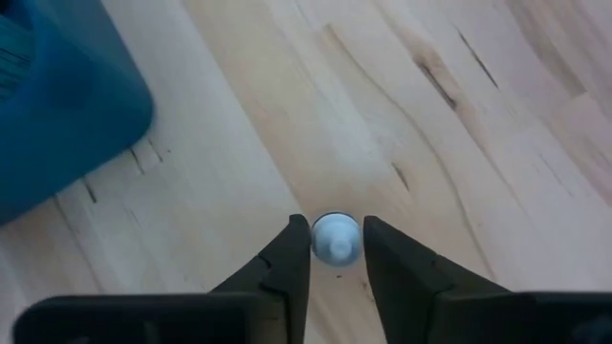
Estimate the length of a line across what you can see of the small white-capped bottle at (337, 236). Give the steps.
Real size: about 1.8 cm
Opposite edges: (337, 212), (337, 266)
Apparent size = 266 - 212 = 54 px
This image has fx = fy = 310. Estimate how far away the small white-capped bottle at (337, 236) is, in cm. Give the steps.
Depth = focal length * real size / apparent size = 310 * 1.8 / 54 = 10.3 cm
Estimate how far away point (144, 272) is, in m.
0.139
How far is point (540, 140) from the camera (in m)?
0.131
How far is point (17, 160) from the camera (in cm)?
9.8
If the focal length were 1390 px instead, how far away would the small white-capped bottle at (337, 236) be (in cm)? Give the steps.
Depth = focal length * real size / apparent size = 1390 * 1.8 / 54 = 46.3 cm
